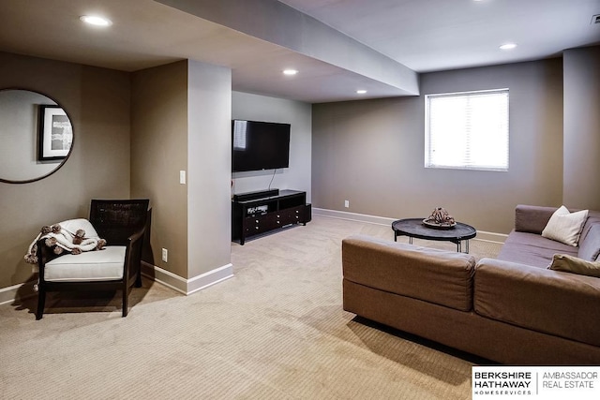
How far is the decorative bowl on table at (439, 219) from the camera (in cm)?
401.2
